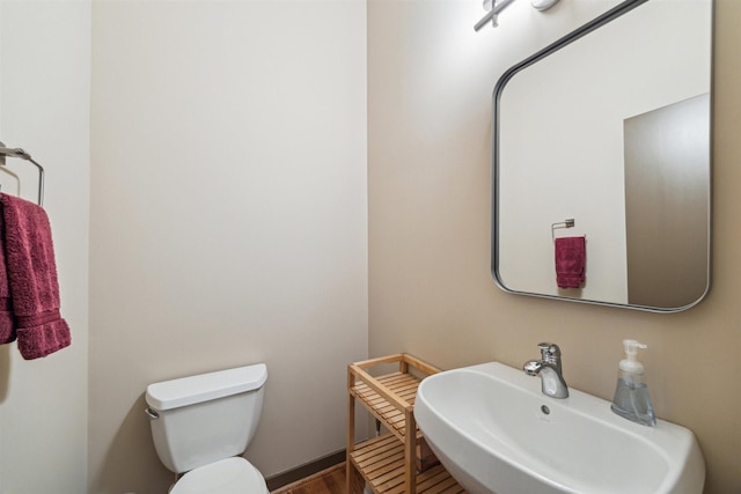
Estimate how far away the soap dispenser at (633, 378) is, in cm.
63.0
